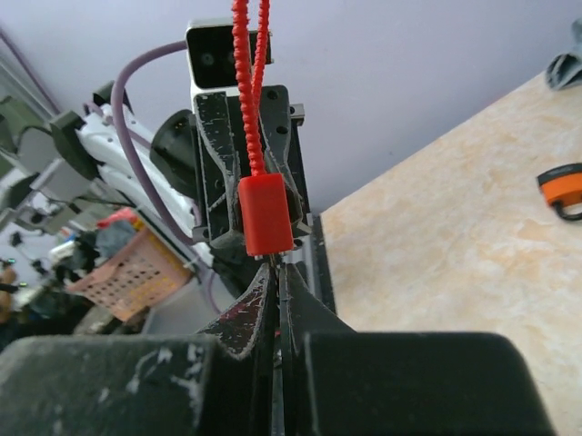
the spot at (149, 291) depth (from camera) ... 86 cm.
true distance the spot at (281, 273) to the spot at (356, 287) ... 38 cm.
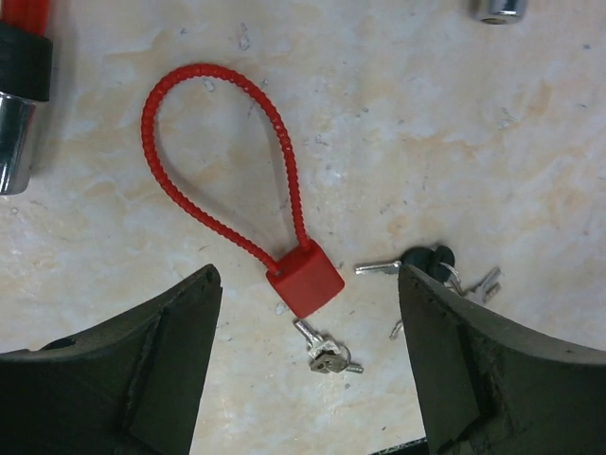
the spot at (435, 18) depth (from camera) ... 18 cm.
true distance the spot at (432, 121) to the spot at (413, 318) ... 12 cm.
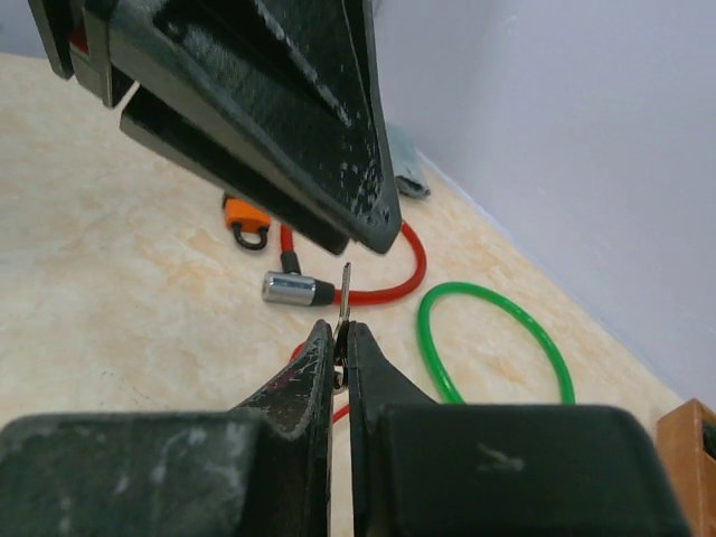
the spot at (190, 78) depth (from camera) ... 8 cm.
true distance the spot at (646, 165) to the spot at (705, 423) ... 30 cm.
